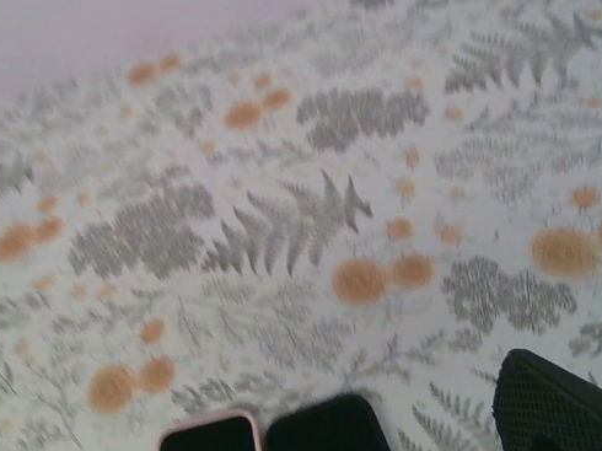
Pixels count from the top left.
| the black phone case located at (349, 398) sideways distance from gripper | Right: 7.2 cm |
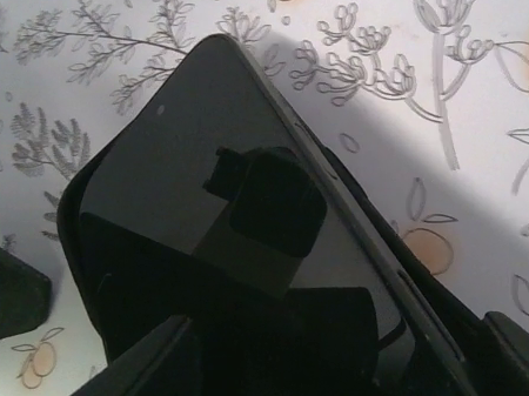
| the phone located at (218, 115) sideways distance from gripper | Left: 3.4 cm |
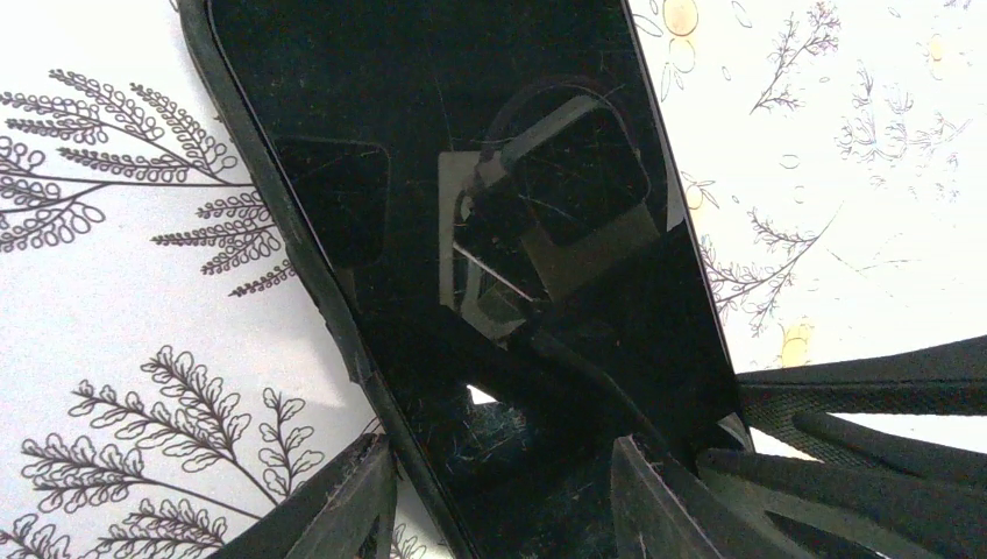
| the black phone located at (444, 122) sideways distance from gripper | Left: 1.1 cm |
